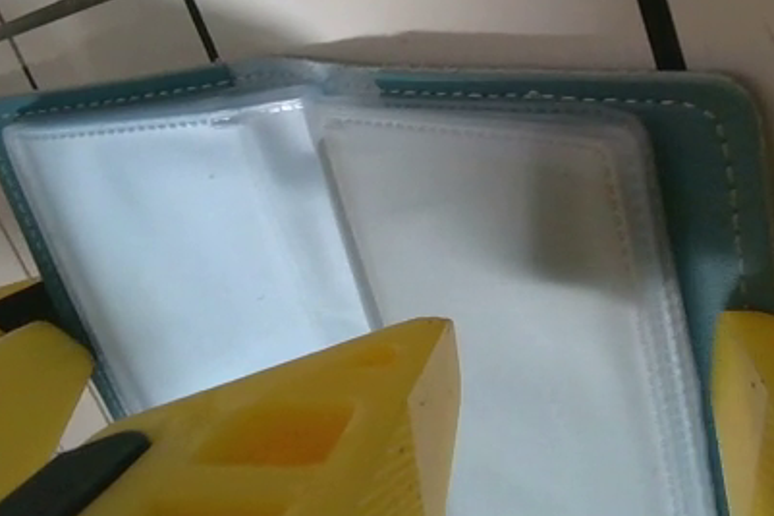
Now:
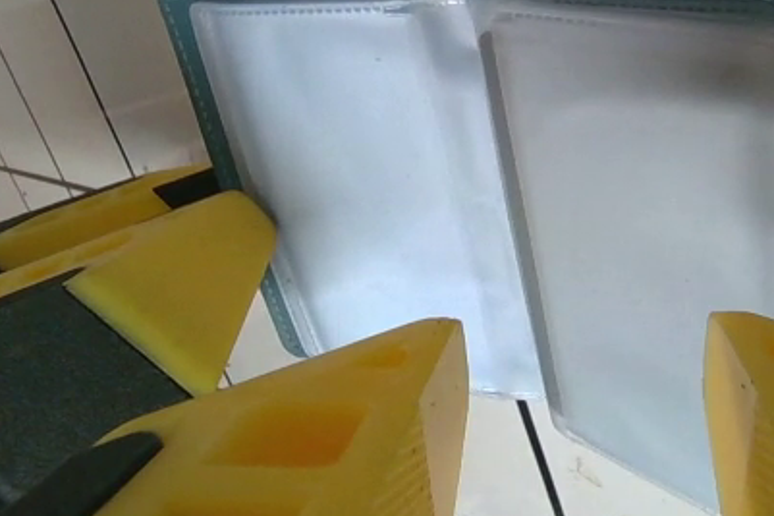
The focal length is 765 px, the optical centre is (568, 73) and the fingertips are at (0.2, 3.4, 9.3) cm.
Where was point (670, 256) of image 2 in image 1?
[537, 372]
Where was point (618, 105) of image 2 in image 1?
[462, 214]
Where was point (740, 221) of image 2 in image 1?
[597, 336]
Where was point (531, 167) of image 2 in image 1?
[385, 280]
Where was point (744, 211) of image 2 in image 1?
[599, 325]
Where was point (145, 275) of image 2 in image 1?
out of view
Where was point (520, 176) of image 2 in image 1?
[374, 291]
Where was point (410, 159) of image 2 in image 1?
[264, 274]
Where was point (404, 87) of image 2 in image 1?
[244, 204]
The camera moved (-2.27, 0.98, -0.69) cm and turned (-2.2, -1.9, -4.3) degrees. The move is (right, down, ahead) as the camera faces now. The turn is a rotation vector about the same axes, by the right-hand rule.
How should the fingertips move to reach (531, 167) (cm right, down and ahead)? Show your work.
Same point in image 1: (385, 280)
Lens distortion: small
Corrected for the turn = (385, 280) rotated by (2.2, 1.9, 4.3) degrees = (400, 234)
Disparity in x = 400 - 531 = -131 px
Pixels from centre = 400 - 568 = -168 px
Depth = (focal length · move right - pixels from centre · move ahead) / disparity = (765 · (-2.27) - (-168) · (-0.69)) / (-131) = (-1736.55 - 115.92) / (-131) = -1852.47 / (-131) = 14.1 cm
Right of the camera = (x - centre x) · depth / focal length = (531 - 568) · 14.1 / 765 = -0.7 cm
Down from the camera = (y - centre y) · depth / focal length = (167 - 73) · 14.1 / 765 = 1.7 cm
From the fingertips = (right, down, depth) - fingertips = (-0.7, 1.7, 14.1) - (0.2, 3.4, 9.3) = (-0.9, -1.7, 4.8) cm
Between the fingers? no
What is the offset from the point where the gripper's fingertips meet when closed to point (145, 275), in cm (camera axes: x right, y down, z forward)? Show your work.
Same point in image 1: out of view, so can't triangulate
Estimated depth ≈ 14.6 cm
Right of the camera = (x - centre x) · depth / focal length = (145 - 568) · 14.6 / 765 = -8.1 cm
Down from the camera = (y - centre y) · depth / focal length = (275 - 73) · 14.6 / 765 = 3.9 cm
From the fingertips = (right, down, depth) - fingertips = (-8.1, 3.9, 14.6) - (0.2, 3.4, 9.3) = (-8.3, 0.5, 5.3) cm
Between the fingers? no
